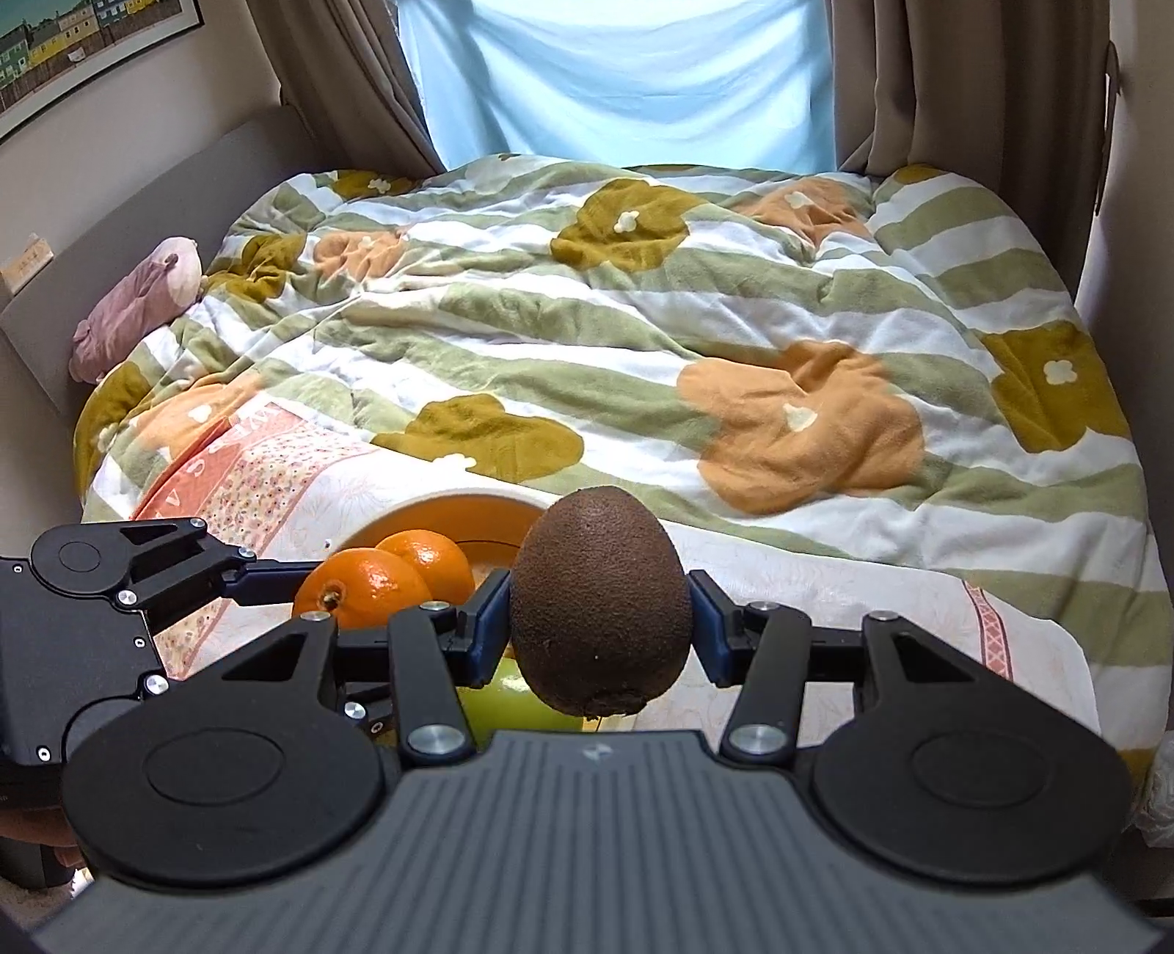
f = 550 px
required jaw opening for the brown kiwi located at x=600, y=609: 4.1 centimeters
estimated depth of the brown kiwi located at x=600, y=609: 11.1 centimeters
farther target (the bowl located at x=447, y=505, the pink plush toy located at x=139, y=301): The pink plush toy
